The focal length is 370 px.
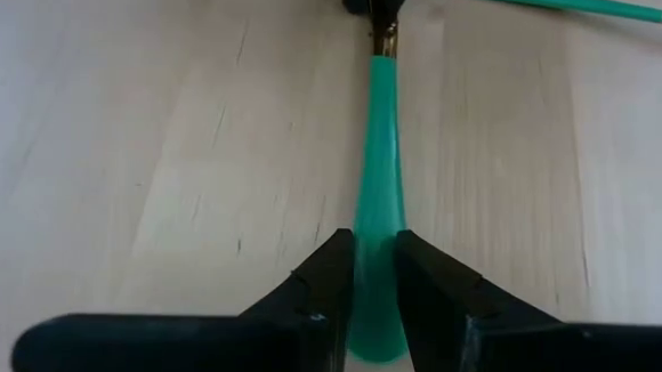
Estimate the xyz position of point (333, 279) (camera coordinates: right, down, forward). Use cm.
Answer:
(0.1, 1.9, 7.5)

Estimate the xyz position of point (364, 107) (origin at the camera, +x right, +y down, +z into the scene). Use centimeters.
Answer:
(1.0, -2.3, 10.8)

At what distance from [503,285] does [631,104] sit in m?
0.07

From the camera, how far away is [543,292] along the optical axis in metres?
0.09

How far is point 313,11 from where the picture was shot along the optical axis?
11.7cm

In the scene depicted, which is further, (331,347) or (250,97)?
(250,97)

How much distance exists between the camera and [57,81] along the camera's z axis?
4.73 inches

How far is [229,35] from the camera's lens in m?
0.12

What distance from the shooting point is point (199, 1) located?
129 millimetres

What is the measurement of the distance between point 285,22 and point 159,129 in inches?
2.06

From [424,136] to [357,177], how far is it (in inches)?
0.85

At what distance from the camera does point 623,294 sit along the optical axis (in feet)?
0.32

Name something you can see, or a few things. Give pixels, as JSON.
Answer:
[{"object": "teal handle", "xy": [377, 158]}]

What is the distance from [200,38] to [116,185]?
0.06 m

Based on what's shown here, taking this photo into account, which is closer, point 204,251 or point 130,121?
point 204,251

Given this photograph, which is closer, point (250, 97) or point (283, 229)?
point (283, 229)

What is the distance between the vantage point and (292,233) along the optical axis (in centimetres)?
9.5

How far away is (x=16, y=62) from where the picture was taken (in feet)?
0.40
